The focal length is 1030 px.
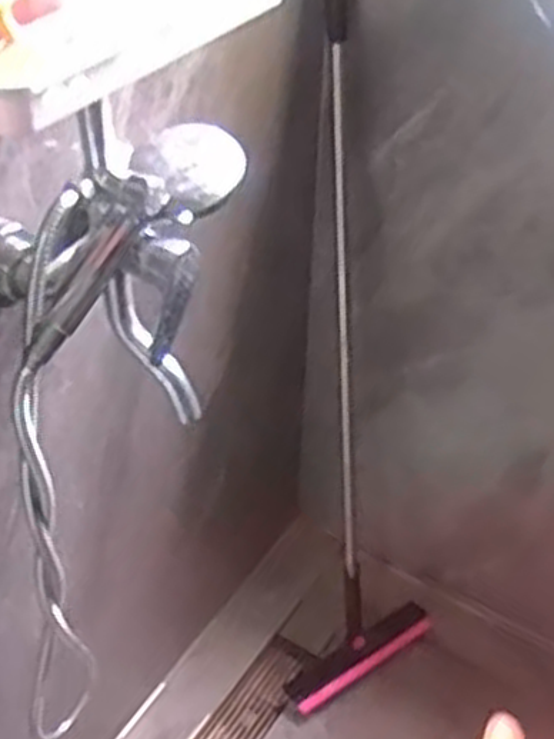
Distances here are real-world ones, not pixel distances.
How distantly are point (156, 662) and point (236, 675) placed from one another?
130mm

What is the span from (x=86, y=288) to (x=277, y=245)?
0.447 metres

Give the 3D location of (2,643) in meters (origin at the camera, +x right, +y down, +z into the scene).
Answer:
(-0.288, 0.288, 1.076)

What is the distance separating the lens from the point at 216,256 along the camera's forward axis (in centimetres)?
115.8

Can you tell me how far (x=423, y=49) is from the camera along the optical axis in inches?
44.70

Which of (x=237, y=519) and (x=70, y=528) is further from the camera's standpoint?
(x=237, y=519)

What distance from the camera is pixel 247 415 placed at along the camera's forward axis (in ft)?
4.624

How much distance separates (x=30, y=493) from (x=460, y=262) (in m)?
0.594

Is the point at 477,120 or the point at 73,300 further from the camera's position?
the point at 477,120

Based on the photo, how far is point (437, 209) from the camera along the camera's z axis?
1217 mm

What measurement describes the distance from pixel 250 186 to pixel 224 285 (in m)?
0.119

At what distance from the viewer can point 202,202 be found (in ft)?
2.865

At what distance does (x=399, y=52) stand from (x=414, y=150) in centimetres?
11.4

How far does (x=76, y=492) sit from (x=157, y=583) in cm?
32.0

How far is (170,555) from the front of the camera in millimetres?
1372

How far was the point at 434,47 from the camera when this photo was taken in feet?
3.712

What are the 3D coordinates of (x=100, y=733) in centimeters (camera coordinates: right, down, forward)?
(-23.2, 47.9, 133.8)

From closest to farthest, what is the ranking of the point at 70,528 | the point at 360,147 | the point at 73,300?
1. the point at 73,300
2. the point at 70,528
3. the point at 360,147

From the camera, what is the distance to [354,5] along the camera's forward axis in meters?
1.120

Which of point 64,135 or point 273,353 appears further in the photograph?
point 273,353

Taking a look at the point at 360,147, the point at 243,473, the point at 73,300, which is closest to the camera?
the point at 73,300

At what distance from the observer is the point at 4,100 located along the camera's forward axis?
2.107 feet

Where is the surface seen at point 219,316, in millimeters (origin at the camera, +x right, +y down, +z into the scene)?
(-68, -62, 1229)
